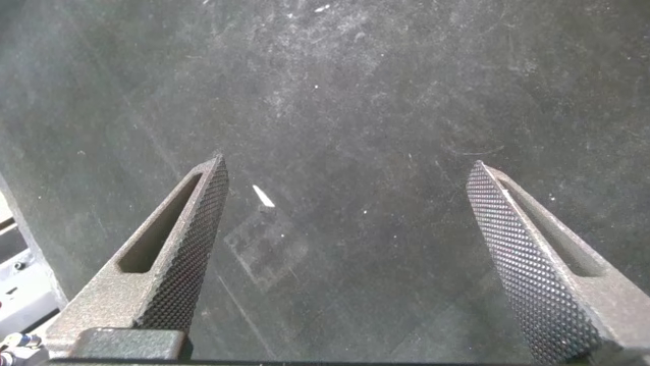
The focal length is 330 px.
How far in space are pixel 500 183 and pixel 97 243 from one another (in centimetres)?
30.8

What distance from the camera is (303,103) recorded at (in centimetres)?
24.1

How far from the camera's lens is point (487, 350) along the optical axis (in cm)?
18.1

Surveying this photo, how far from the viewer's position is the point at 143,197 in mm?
271

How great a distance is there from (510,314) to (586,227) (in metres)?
0.062

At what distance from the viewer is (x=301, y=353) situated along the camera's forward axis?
21.3 cm

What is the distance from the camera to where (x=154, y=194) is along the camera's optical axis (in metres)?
0.268

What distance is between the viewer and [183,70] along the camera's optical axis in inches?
10.96

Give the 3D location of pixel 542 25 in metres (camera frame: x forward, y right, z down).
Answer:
(0.201, 0.132, -0.095)

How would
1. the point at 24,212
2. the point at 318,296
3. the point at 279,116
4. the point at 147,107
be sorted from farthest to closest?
1. the point at 24,212
2. the point at 147,107
3. the point at 279,116
4. the point at 318,296

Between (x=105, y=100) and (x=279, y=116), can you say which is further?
(x=105, y=100)

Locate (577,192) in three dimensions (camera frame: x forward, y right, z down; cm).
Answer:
(18.1, 13.8, 0.5)

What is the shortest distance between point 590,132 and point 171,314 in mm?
222

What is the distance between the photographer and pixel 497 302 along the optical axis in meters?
0.184

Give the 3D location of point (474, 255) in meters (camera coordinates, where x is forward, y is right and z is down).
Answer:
(0.192, 0.087, 0.042)

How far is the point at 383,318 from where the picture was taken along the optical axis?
20.1 cm

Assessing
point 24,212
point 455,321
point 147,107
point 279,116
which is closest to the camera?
point 455,321

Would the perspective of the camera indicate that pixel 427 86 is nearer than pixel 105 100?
Yes

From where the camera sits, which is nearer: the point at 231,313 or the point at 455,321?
the point at 455,321

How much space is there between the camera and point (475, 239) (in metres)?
0.193

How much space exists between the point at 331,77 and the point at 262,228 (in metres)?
0.118

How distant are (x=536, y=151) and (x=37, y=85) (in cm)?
44.0

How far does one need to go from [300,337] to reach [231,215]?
0.098 metres
